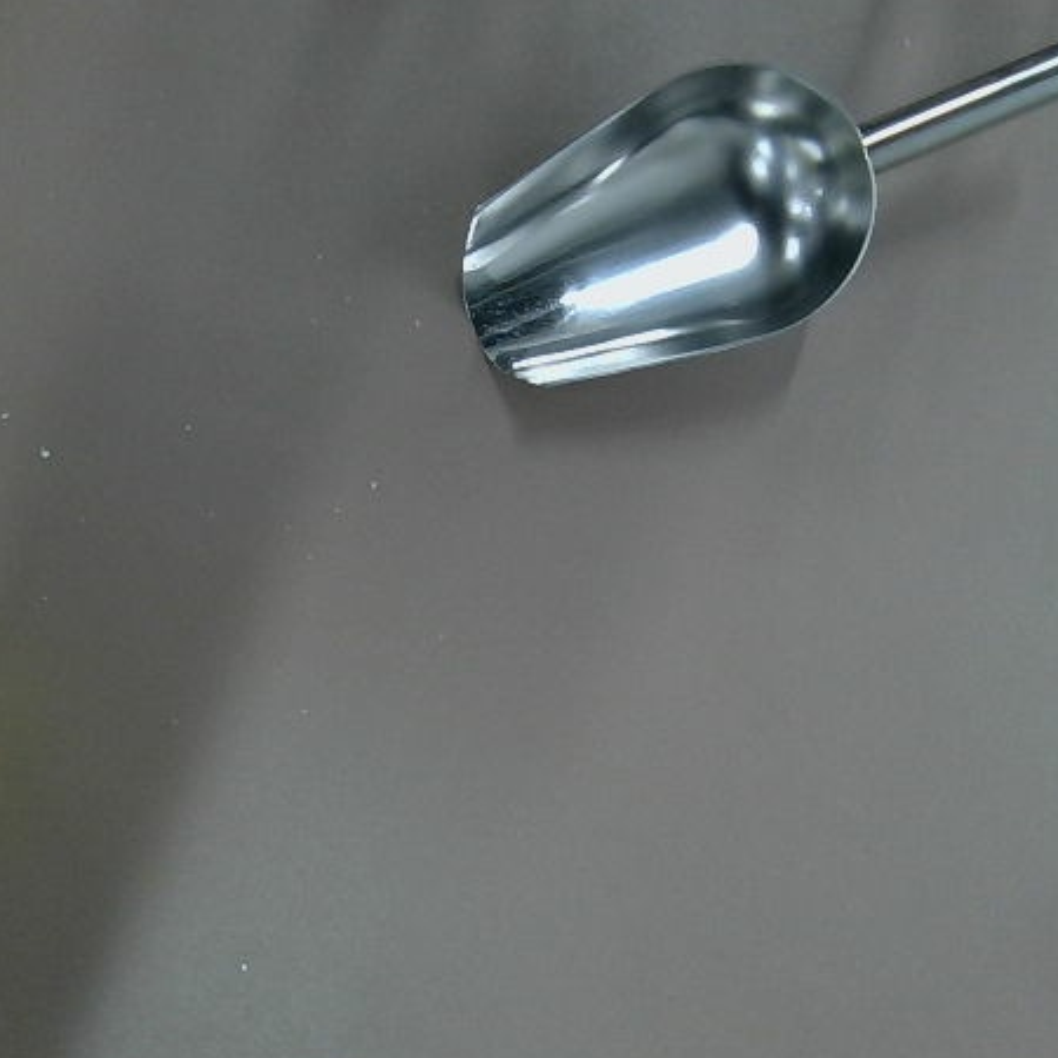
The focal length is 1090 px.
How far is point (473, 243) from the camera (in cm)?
40.3
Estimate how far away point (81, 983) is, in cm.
38.5
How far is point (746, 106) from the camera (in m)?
0.390
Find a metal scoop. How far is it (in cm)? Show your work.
Pixel: (701, 219)
Edge pixels: (752, 68), (829, 297)
Apparent span = sqrt((829 - 752)^2 + (297 - 68)^2) = 242 px
Real span: about 8.6 cm
Distance = focal length * real span / apparent span = 1090 * 8.6 / 242 = 38.7 cm
